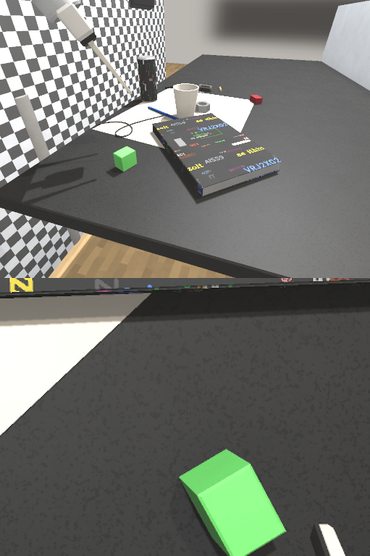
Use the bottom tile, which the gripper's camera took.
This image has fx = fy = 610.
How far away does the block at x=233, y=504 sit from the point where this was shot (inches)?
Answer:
9.1 inches
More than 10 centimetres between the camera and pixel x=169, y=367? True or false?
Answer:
true
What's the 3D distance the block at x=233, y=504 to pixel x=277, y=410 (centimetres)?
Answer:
5.2 centimetres
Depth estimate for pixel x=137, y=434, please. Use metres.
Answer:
0.251 metres
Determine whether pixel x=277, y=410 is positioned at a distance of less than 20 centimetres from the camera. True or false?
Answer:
false
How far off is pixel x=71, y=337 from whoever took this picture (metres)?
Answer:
0.238 metres
